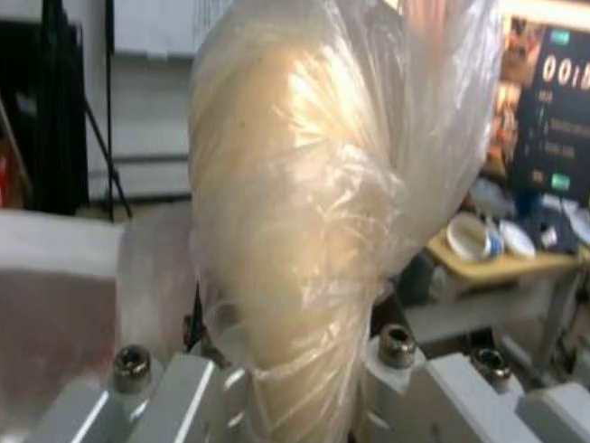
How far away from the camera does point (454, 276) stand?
958 millimetres

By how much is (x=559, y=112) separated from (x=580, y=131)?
0.058 metres

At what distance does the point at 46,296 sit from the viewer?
28.9cm

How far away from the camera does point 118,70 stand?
2.452m

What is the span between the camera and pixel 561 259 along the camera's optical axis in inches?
43.88

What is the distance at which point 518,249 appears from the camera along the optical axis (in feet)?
3.533

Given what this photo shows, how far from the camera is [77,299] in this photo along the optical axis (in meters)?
0.299

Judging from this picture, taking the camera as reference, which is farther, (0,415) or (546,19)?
(546,19)

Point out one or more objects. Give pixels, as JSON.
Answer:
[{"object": "wrapped ball", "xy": [299, 215]}]

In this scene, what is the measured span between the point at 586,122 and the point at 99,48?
2141mm

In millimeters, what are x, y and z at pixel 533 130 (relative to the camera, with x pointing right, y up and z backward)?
(575, 165, -1134)

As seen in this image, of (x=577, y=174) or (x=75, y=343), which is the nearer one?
(x=75, y=343)

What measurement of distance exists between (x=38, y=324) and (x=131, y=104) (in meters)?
2.479

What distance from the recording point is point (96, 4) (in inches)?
85.97

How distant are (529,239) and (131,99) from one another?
2189mm

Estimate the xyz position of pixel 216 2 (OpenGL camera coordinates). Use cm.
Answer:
(-43.8, 90.3, -238.5)

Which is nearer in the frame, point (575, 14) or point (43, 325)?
point (43, 325)

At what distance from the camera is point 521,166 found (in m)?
1.159
